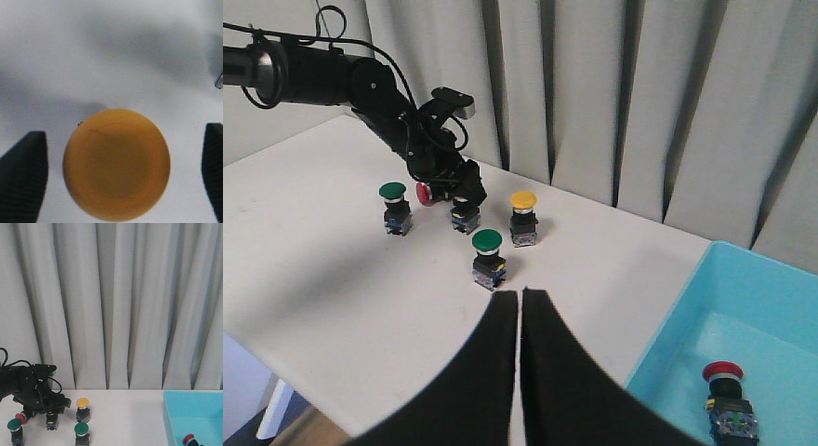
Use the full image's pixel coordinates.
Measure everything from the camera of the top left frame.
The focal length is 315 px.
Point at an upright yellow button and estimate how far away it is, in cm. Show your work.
Position in the image: (116, 164)
Endpoints: (63, 165), (170, 165)
Apparent size = 170 - 63 = 107 px
Actual size ≈ 4.0 cm
Distance from the camera = focal length * actual size / apparent size = 315 * 4.0 / 107 = 11.8 cm
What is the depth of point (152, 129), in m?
0.123
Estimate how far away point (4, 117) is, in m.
0.192
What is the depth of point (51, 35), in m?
0.202
